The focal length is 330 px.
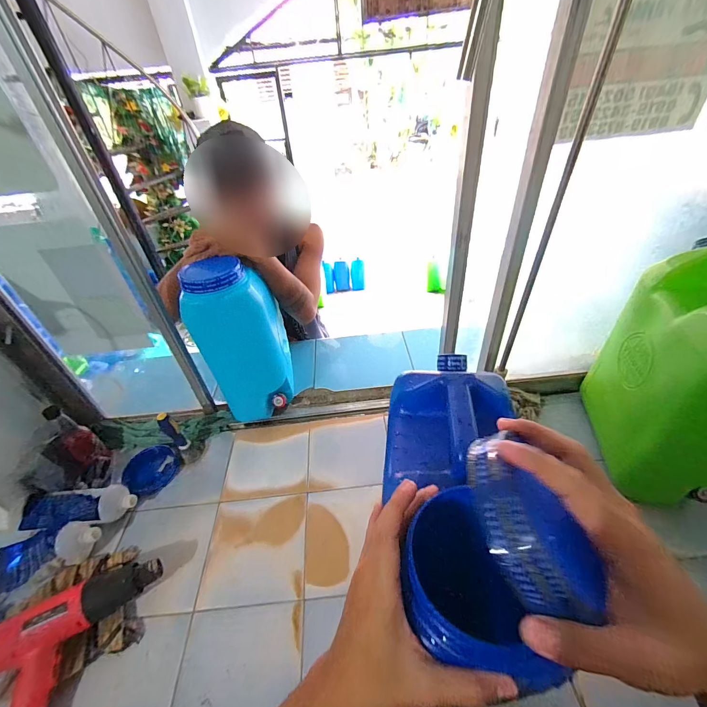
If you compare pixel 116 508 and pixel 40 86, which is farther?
pixel 116 508

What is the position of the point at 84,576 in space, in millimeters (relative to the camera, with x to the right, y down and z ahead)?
(-529, 437, 635)

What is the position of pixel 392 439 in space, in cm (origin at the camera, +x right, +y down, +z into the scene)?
(5.0, 11.1, 42.7)

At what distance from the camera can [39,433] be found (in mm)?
732

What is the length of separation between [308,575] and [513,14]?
0.94 metres

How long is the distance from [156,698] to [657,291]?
1.08 metres

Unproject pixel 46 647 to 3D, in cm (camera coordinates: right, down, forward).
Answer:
(-47.5, 45.4, 49.8)

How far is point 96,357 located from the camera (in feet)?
6.84

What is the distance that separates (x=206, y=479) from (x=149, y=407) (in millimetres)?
501

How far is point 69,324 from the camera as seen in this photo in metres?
0.72

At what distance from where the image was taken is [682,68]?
0.51 metres

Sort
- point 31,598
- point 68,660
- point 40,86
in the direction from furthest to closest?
point 31,598 → point 68,660 → point 40,86

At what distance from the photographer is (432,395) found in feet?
1.31

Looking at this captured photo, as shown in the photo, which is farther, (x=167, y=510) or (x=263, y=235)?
(x=263, y=235)

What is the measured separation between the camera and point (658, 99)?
0.53 m

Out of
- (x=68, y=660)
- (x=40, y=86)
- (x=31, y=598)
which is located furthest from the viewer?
(x=31, y=598)

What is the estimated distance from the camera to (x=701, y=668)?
17.0 cm

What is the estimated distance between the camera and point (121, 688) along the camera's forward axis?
1.684ft

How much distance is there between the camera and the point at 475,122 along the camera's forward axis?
0.51m

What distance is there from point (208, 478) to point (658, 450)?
913 millimetres

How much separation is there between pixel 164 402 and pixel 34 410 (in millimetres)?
364

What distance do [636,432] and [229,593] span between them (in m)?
0.80

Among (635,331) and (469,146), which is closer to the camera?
(469,146)
